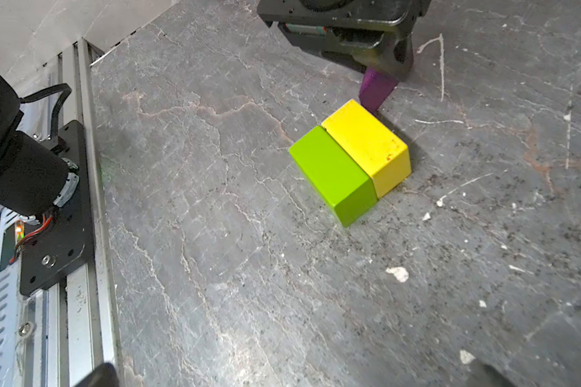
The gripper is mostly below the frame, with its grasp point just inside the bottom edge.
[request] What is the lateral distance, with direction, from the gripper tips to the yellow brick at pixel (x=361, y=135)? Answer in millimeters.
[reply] right by 39 millimeters
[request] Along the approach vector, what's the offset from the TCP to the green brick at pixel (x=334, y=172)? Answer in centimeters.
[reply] approximately 14 centimeters
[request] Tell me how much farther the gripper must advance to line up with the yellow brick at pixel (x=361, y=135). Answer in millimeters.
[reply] approximately 160 millimeters
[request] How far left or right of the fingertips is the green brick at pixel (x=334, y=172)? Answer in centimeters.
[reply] right by 2 centimeters
